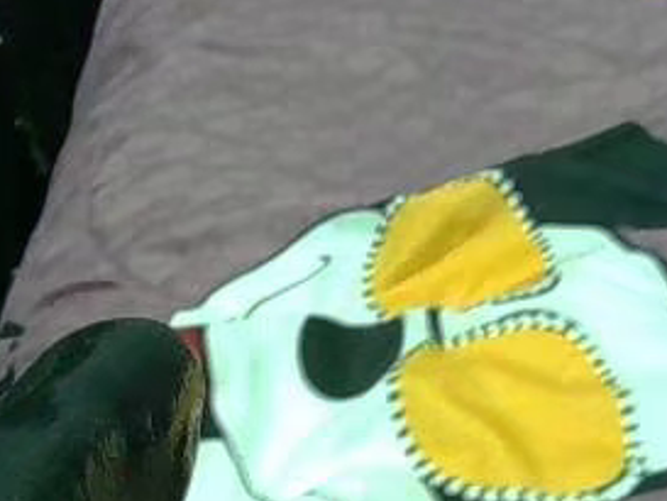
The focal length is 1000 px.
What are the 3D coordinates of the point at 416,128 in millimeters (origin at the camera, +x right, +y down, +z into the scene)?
(39, -56, 461)

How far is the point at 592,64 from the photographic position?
1.631 ft

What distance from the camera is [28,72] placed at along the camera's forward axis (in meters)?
1.010

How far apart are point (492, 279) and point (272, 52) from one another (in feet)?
0.848

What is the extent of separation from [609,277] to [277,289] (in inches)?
4.55

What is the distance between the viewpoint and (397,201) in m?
0.373

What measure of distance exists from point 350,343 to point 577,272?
0.082 meters

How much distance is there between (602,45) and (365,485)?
1.090ft

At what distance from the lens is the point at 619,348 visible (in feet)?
0.985

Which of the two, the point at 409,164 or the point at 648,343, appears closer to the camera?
the point at 648,343

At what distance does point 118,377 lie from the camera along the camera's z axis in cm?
8.7

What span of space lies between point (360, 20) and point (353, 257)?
25.7 cm

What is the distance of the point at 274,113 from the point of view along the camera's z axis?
48.9cm

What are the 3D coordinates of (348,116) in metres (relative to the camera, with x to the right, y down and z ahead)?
(0.008, -0.063, 0.481)

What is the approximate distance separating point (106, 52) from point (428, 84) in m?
0.222

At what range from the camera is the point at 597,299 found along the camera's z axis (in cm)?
32.1

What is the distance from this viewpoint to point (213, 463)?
28.2cm

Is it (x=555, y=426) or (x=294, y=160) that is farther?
(x=294, y=160)

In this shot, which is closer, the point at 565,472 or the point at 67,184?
the point at 565,472

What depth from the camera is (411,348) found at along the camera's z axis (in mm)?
314

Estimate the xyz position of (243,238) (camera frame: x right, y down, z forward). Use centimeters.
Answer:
(-3.4, -0.4, 39.1)
